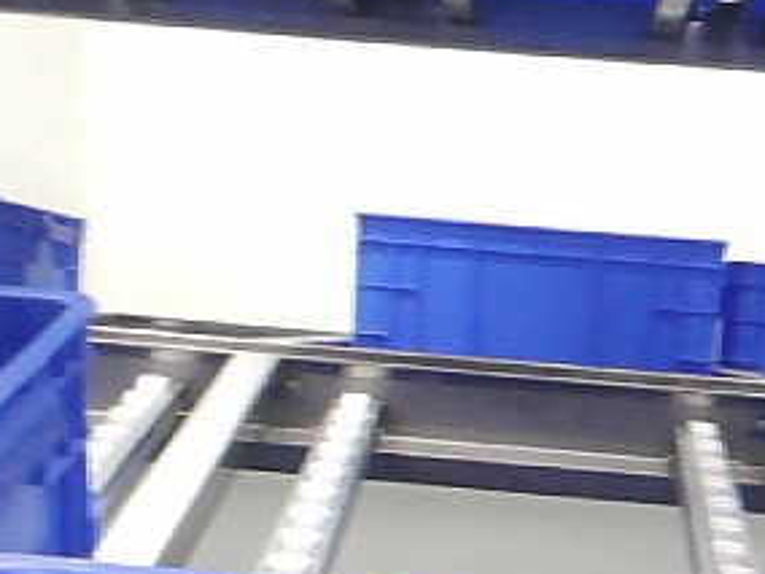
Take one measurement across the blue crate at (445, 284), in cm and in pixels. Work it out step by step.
Physical span ≈ 42.0 cm
Edges: (359, 280), (721, 309)
Apparent span = sqrt((721 - 359)^2 + (309 - 280)^2) = 363 px
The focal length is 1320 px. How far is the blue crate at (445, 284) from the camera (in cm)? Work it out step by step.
Depth = focal length * physical span / apparent span = 1320 * 42.0 / 363 = 152.7 cm
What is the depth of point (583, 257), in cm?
152.1
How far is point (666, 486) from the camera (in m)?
1.154
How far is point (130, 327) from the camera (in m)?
1.259
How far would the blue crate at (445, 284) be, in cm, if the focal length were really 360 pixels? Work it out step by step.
Depth = focal length * physical span / apparent span = 360 * 42.0 / 363 = 41.7 cm
